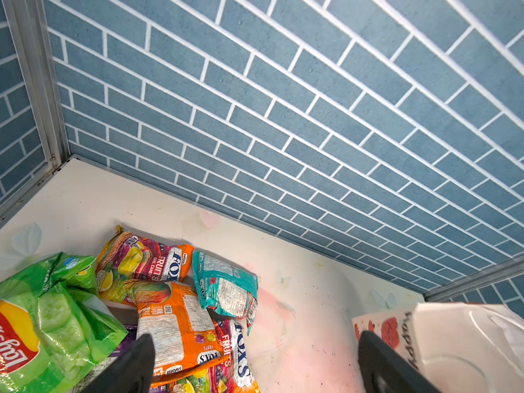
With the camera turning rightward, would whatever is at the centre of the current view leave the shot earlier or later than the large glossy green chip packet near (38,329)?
later
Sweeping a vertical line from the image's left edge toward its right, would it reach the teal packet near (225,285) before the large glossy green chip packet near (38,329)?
no
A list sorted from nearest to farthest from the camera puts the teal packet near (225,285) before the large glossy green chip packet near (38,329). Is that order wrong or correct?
wrong
